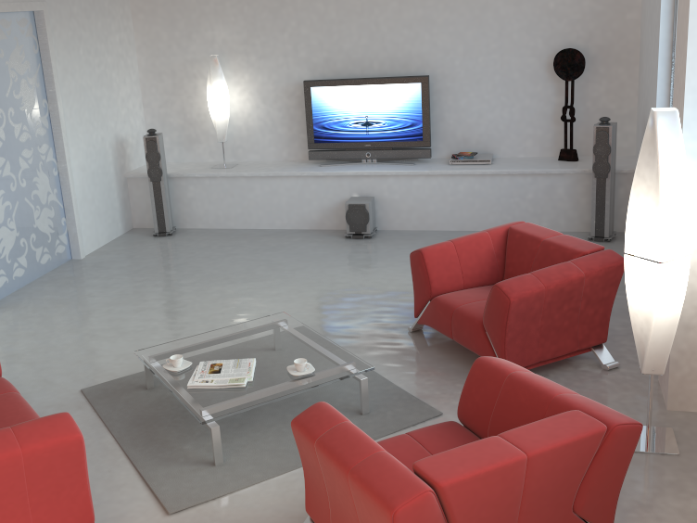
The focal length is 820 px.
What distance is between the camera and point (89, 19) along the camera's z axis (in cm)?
842

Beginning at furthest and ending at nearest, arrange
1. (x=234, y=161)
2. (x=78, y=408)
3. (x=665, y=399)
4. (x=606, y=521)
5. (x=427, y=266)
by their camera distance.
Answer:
1. (x=234, y=161)
2. (x=427, y=266)
3. (x=78, y=408)
4. (x=665, y=399)
5. (x=606, y=521)

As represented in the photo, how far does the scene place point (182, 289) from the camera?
7.28 metres

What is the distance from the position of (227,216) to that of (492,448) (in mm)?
6422

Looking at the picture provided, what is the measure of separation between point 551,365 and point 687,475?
1359 millimetres

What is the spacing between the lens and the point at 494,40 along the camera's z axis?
27.9 ft

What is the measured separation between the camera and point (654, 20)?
278 inches

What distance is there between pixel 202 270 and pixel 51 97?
7.39ft

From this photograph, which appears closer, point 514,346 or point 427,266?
point 514,346

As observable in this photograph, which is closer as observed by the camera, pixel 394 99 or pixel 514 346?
pixel 514 346

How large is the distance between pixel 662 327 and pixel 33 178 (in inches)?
231

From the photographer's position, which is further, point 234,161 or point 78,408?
point 234,161

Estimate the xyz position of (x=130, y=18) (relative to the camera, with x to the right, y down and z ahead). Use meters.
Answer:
(-2.50, -2.79, 9.26)

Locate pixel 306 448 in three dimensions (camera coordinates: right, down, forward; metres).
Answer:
(-0.18, 0.80, 3.54)

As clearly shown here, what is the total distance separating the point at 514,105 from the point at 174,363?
5.15m

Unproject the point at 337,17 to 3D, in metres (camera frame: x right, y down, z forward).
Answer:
(-0.12, -2.63, 8.78)

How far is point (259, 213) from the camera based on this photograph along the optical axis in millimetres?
9040

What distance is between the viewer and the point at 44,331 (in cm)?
650

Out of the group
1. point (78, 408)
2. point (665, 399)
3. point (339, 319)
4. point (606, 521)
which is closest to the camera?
point (606, 521)

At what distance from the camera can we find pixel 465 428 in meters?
3.96

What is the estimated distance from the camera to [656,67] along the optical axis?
6924mm

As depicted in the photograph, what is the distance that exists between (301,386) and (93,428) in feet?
4.37

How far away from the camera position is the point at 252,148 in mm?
9463
